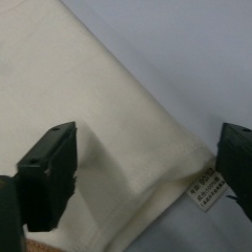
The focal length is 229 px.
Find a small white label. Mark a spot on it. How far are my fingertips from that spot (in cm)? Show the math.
Where the fingertips would meet: pixel (142, 138), depth ≈ 11.2 cm
Small white label: pixel (208, 190), depth ≈ 10.4 cm
Ahead = object depth − fingertip depth = 10.4 − 11.2 = -0.8 cm
Right of the fingertips ≈ 3.0 cm
Down from the fingertips ≈ 2.3 cm
Total distance = √(ahead² + right² + down²) = √((-0.8)² + 3.0² + 2.3²) = 3.9 cm
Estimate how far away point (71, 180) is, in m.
0.085
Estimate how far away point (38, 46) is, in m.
0.147
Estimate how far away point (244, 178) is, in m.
0.074
